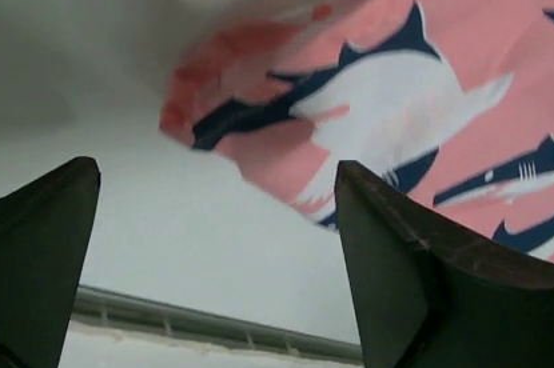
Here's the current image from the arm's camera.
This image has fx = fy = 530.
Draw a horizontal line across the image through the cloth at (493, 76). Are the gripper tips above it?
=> No.
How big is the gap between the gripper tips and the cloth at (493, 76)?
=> 9.9 centimeters.
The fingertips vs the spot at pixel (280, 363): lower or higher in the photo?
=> Higher.
